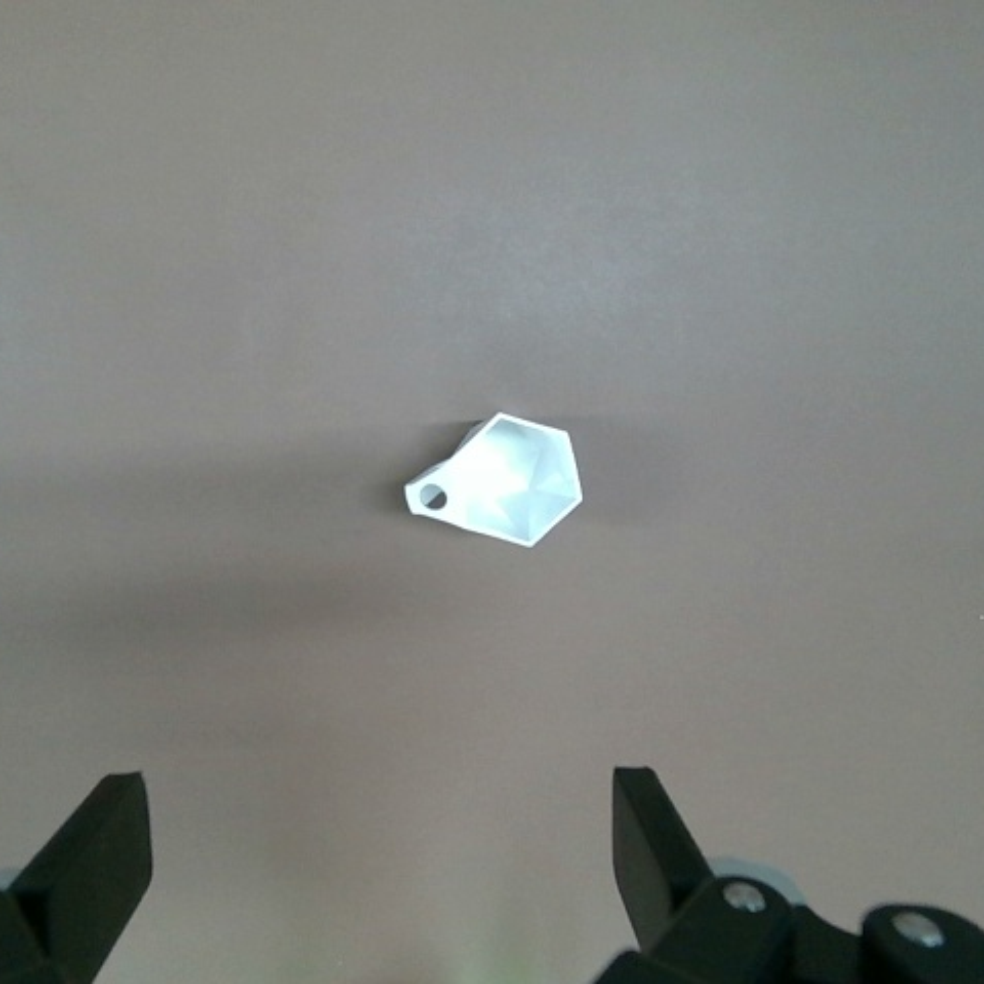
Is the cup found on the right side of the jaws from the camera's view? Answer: Yep
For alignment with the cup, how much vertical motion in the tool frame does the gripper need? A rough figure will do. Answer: Up: 26mm
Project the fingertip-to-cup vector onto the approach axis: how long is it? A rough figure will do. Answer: ~408mm
